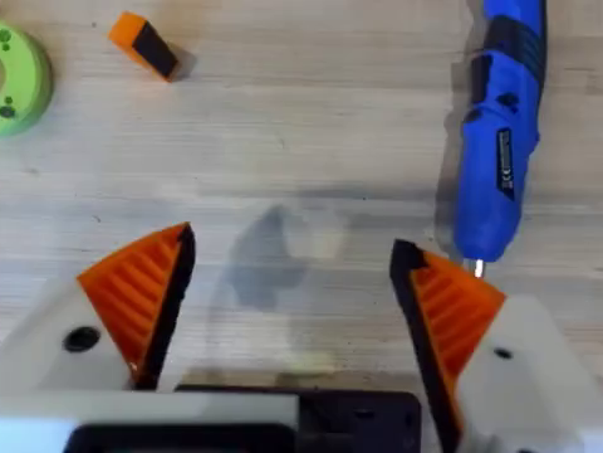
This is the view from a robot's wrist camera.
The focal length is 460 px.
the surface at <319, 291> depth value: 371 mm
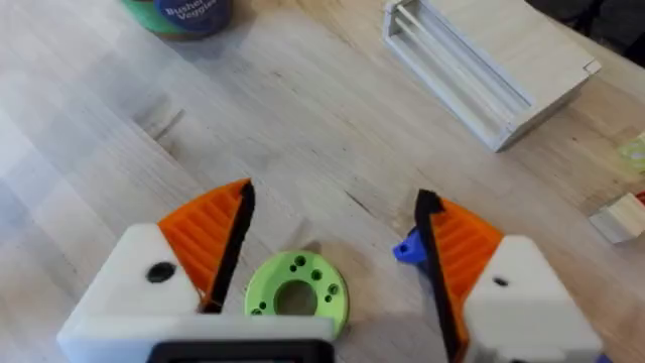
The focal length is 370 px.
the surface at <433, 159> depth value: 372 mm
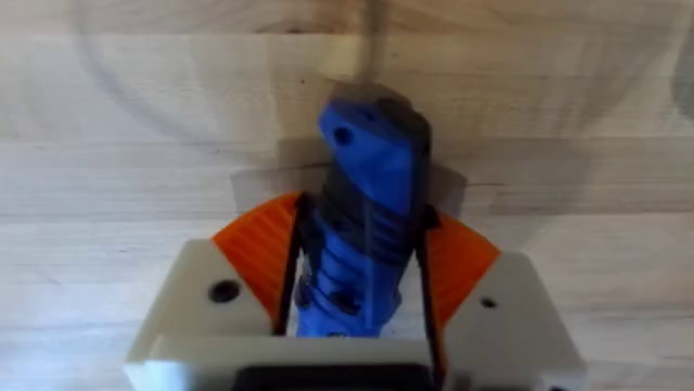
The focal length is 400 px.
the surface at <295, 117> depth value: 172 mm
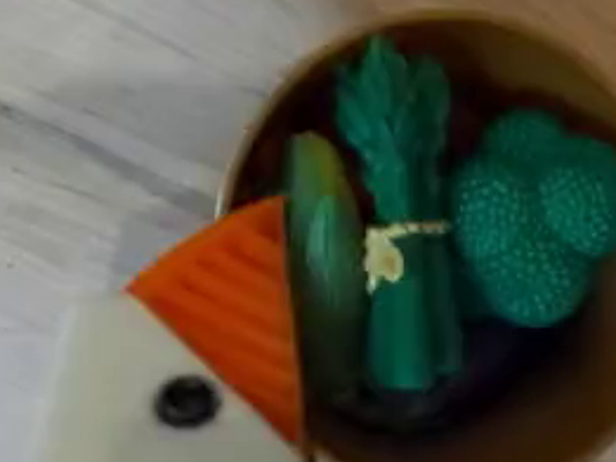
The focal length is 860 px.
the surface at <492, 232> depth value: 248 mm
